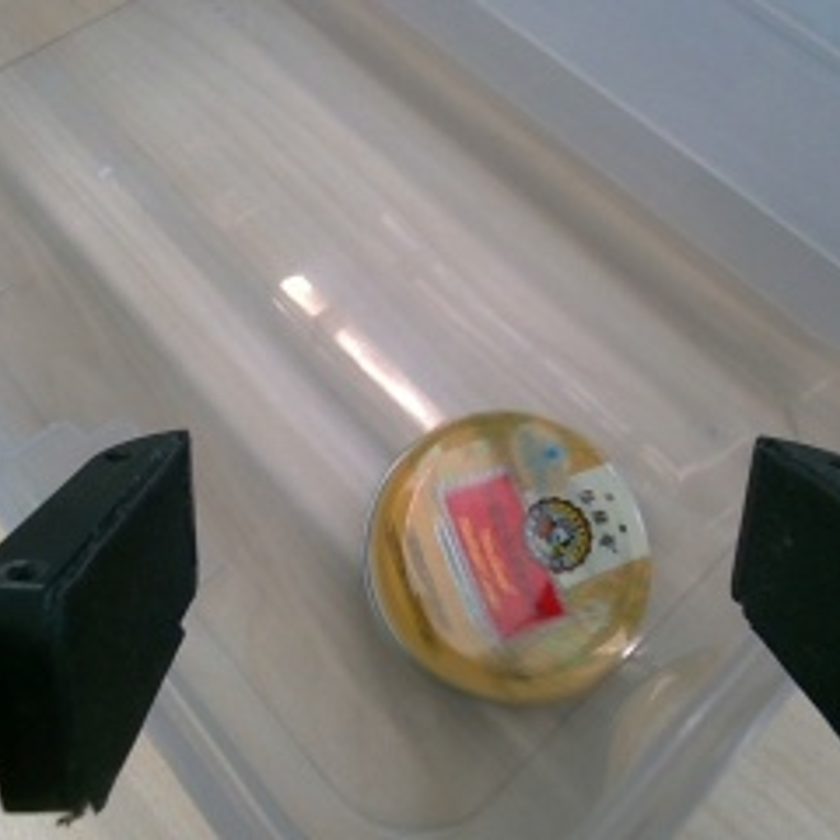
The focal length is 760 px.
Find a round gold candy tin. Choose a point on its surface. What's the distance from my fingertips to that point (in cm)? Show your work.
Where the fingertips would meet: at (450, 463), depth ≈ 11.2 cm
Round gold candy tin: at (509, 544), depth ≈ 18.9 cm
Forward = object depth - fingertip depth = 18.9 - 11.2 = 7.7 cm
Right of the fingertips ≈ 2.0 cm
Down from the fingertips ≈ 2.4 cm
Straight-line distance = √(forward² + right² + down²) = √(7.7² + 2.0² + 2.4²) = 8.3 cm
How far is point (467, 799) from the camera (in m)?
0.190
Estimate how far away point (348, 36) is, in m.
0.304
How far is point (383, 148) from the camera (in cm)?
27.9
